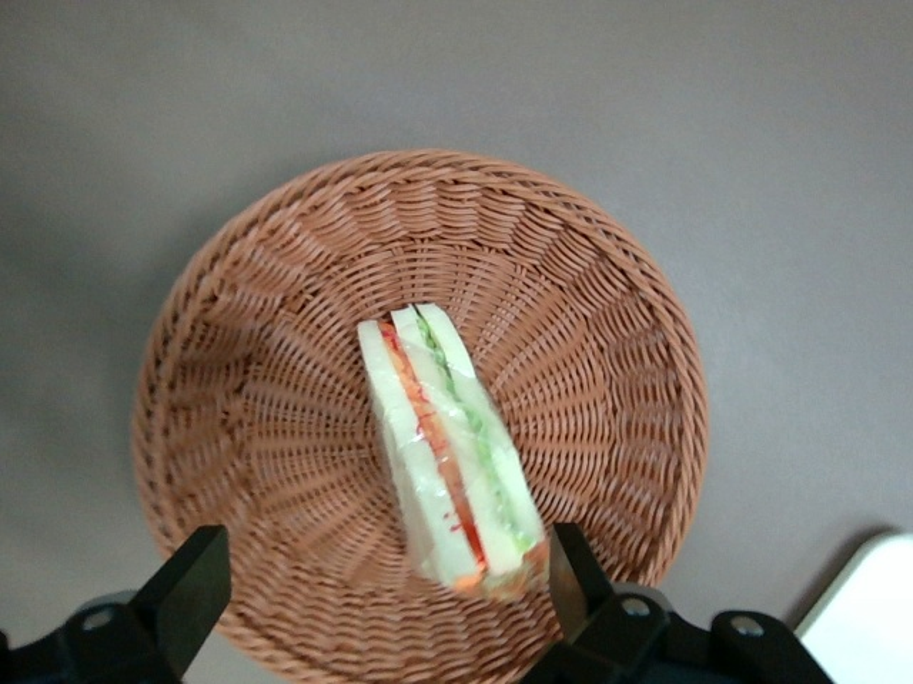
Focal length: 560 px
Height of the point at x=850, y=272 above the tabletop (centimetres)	0.0
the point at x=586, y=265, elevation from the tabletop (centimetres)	3.5
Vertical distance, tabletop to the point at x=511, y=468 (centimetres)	10.3
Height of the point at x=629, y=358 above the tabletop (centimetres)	2.7
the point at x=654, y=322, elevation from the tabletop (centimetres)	4.8
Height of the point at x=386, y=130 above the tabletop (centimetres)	0.0
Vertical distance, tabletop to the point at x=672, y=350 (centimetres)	5.4
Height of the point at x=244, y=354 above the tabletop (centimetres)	1.6
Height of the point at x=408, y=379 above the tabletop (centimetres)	6.4
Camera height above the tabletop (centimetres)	32.5
